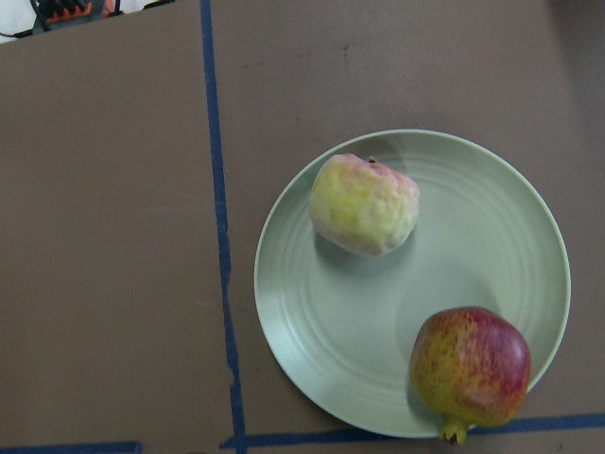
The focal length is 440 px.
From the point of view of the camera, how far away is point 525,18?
1.188 ft

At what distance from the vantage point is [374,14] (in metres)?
0.385

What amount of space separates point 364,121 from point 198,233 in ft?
0.573

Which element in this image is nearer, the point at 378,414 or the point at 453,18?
the point at 378,414

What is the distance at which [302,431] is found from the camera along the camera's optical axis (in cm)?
35.5

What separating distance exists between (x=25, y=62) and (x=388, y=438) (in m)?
0.492

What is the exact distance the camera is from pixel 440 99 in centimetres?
36.6

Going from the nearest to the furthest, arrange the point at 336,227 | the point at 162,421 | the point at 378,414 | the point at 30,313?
the point at 336,227
the point at 378,414
the point at 162,421
the point at 30,313

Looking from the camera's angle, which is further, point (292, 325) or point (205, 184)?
point (205, 184)

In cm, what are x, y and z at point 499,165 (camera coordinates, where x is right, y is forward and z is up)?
(14.6, 32.7, 4.5)

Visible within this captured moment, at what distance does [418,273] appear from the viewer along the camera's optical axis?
348mm

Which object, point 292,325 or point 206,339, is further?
point 206,339

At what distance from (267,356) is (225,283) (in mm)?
71

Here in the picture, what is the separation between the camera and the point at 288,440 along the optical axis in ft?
1.169

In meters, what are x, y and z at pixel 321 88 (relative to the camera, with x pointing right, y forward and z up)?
(0.016, 0.385, 0.121)

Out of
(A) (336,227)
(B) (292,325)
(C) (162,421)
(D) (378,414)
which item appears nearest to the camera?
(A) (336,227)

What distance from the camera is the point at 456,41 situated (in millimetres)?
370

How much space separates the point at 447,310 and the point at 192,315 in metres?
0.213

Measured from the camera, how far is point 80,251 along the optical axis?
1.333ft

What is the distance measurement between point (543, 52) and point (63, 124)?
17.22 inches

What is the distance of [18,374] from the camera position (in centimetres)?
40.2

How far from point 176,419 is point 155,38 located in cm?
35.0

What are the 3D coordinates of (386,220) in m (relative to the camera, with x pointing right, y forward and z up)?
(0.055, 0.292, 0.003)
